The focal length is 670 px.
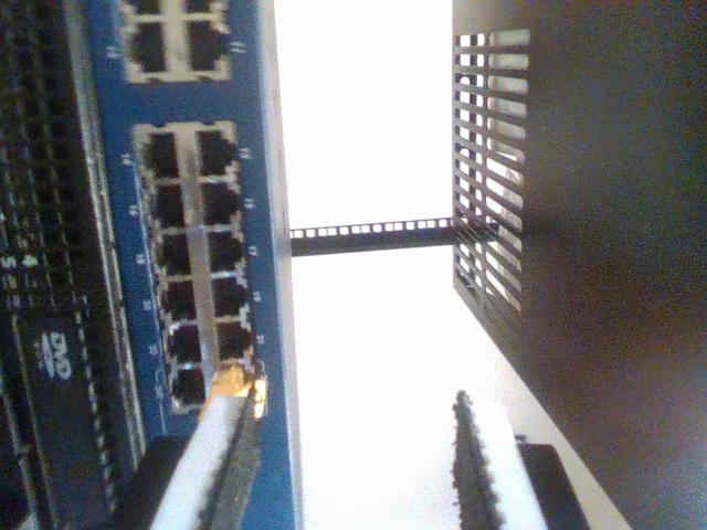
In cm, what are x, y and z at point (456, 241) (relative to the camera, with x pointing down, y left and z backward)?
(-2.0, -8.9, -62.6)

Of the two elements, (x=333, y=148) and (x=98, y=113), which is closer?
(x=98, y=113)

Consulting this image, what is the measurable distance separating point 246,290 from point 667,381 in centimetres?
17.9

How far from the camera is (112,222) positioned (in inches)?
7.36

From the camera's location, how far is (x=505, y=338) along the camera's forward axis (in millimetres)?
489

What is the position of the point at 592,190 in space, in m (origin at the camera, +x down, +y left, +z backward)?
(-0.035, -0.113, -0.330)

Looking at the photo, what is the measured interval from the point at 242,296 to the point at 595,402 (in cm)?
21.7

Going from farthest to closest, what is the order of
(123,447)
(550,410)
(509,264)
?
(509,264) → (550,410) → (123,447)

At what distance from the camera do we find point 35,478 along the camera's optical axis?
0.199m

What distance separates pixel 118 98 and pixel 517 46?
30.6cm

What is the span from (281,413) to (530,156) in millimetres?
262

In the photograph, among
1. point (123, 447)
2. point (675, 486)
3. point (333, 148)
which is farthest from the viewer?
point (333, 148)

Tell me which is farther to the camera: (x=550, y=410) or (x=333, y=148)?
(x=333, y=148)

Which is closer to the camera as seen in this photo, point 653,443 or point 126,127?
point 126,127

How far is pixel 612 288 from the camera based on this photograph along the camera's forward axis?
31.5 centimetres

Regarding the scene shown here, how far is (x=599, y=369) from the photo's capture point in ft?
1.102

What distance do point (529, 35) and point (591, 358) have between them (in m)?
0.192

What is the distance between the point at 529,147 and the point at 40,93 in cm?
30.6

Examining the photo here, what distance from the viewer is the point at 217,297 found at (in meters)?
0.200

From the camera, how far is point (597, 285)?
0.331m

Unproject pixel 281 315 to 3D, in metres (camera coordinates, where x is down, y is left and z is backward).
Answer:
(0.016, 0.025, -0.205)

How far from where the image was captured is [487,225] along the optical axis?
0.518 metres

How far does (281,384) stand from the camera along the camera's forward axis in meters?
0.211
